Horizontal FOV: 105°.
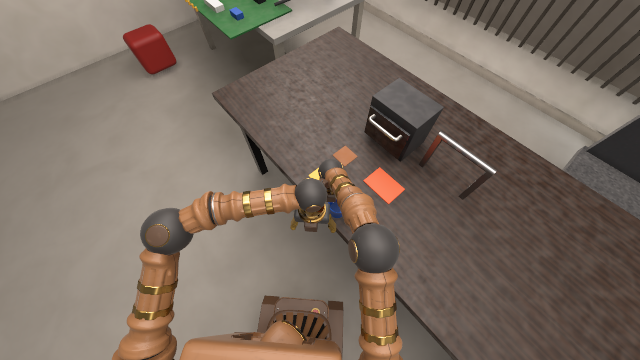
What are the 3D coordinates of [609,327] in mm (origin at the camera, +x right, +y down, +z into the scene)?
(911, 464, 786)

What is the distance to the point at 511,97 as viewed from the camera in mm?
2347

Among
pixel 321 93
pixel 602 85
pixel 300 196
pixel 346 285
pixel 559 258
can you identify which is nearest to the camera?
pixel 300 196

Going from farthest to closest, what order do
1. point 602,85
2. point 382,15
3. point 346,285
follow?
point 382,15
point 602,85
point 346,285

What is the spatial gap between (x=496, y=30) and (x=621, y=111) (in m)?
1.115

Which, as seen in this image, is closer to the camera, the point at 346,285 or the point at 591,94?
the point at 346,285

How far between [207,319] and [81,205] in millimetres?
1313

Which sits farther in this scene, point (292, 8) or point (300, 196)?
point (292, 8)

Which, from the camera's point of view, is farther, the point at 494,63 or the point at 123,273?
the point at 494,63

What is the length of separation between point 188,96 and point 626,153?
3131 mm

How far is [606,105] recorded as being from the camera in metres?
1.923

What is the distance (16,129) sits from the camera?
7.187ft

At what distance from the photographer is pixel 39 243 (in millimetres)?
1708

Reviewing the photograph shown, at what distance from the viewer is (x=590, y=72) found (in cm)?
182.6

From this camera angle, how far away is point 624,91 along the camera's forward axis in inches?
66.40

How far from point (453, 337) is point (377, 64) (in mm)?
1296

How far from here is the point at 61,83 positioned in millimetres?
2469

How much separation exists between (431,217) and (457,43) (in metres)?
2.344

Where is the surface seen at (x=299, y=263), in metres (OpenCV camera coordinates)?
(-0.134, 0.547, 1.636)

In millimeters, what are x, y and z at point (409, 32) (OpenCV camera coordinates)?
(1002, -1651, 2796)

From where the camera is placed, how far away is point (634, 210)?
1.281 m

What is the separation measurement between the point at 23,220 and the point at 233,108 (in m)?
1.891

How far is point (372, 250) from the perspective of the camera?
433mm
